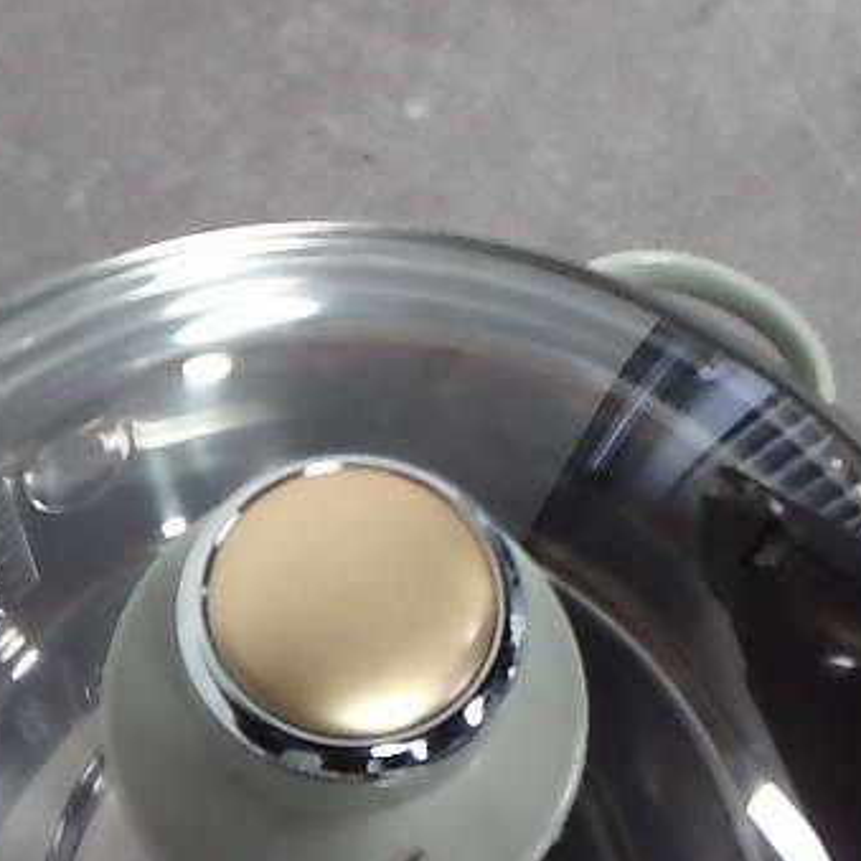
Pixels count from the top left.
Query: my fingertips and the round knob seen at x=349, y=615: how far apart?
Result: 28 mm.
